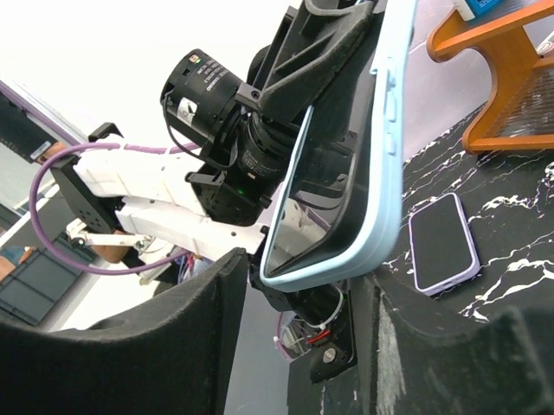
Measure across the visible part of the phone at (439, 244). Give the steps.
Actual size ≈ 7.5 cm
Opposite edges: (412, 253), (470, 235)
Apparent size = √((470 - 412)² + (253 - 235)²) = 61 px
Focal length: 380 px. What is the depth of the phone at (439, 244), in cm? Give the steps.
Depth = focal length × actual size / apparent size = 380 × 7.5 / 61 = 46.7 cm
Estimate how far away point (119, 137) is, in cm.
45.3
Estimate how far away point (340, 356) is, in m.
0.452
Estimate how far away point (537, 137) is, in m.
0.445
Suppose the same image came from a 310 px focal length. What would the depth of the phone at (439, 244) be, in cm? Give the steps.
Depth = focal length × actual size / apparent size = 310 × 7.5 / 61 = 38.1 cm
